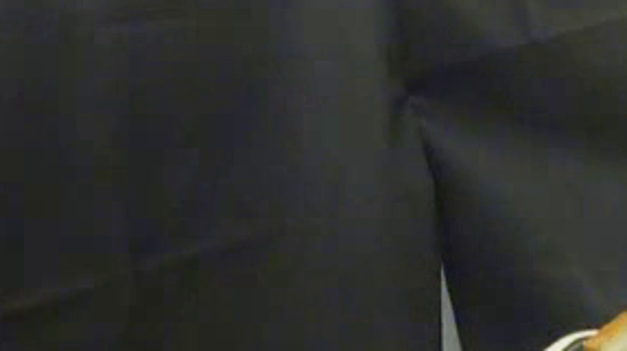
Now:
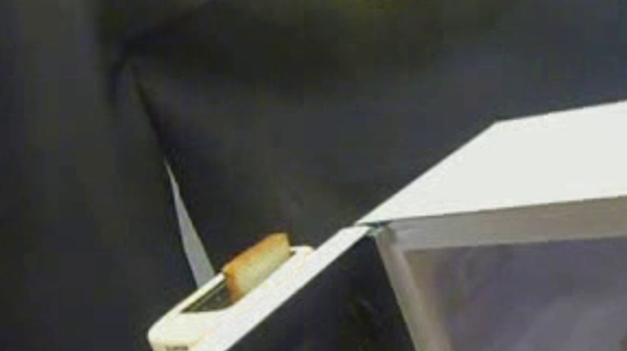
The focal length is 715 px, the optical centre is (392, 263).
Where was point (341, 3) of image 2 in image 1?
out of view
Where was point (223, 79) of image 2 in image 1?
[530, 131]
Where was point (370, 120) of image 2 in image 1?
out of view
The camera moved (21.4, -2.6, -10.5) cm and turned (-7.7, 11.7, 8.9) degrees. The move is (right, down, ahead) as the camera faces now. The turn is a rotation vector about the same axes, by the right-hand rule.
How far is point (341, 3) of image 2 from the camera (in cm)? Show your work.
Same point in image 1: out of view, so can't triangulate
Depth: about 90.6 cm
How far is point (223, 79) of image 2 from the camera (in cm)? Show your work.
Same point in image 1: (530, 131)
Lens distortion: too large to triangulate
Depth: about 106.7 cm
